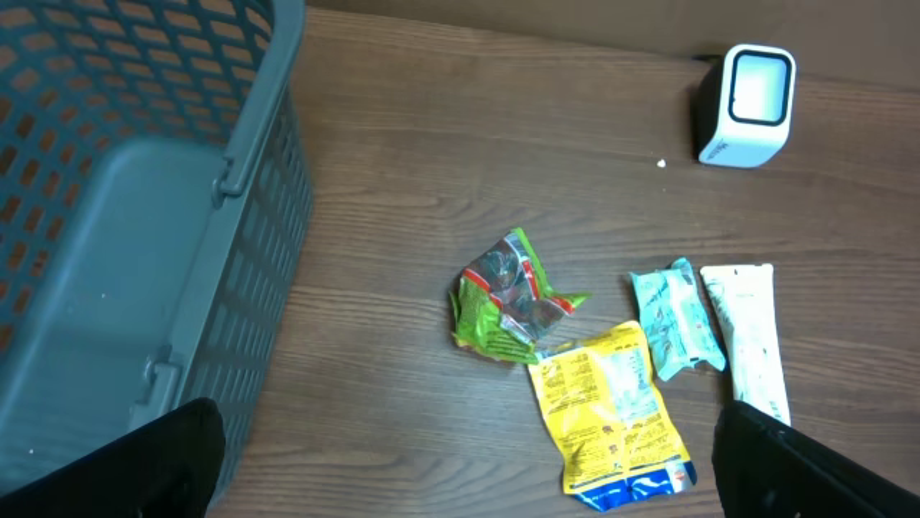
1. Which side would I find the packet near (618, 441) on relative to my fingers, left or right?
Right
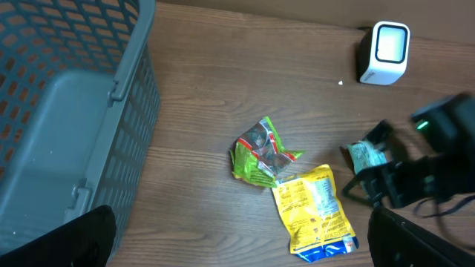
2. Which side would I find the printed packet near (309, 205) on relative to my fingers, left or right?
Right
